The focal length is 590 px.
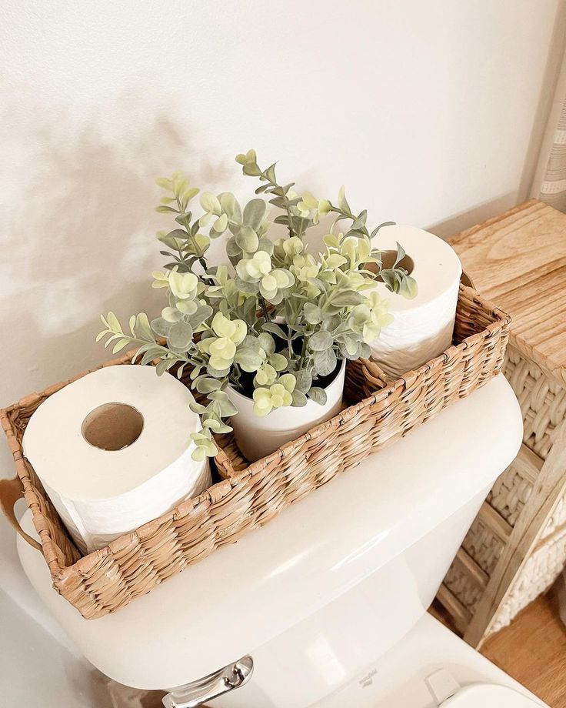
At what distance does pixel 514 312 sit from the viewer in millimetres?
691

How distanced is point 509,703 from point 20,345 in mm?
692

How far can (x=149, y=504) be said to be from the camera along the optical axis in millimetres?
421

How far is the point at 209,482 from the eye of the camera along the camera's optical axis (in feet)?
1.62

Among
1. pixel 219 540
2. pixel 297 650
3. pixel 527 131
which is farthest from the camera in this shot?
pixel 527 131

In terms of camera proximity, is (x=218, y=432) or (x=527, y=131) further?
(x=527, y=131)

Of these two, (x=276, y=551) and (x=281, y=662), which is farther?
(x=281, y=662)

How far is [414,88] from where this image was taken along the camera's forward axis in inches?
25.5

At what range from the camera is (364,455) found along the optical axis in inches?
21.4

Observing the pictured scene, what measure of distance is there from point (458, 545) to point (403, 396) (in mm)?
338

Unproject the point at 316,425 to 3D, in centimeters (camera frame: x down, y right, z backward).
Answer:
(6, 3, -50)

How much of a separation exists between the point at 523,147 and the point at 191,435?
2.18 ft

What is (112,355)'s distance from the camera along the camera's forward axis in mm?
625

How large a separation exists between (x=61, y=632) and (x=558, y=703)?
0.87m

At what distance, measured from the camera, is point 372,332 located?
1.39 ft

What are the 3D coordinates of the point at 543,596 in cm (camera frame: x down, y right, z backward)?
(50, 54, -123)

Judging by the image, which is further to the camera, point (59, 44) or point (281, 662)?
point (281, 662)

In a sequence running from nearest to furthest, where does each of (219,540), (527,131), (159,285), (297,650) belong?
1. (159,285)
2. (219,540)
3. (297,650)
4. (527,131)

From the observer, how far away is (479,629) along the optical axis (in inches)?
42.0

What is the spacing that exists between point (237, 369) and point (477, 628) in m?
0.86

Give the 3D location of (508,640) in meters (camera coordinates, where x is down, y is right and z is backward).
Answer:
(0.56, 0.44, -1.17)

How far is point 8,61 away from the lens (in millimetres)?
417

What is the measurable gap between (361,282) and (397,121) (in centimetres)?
32
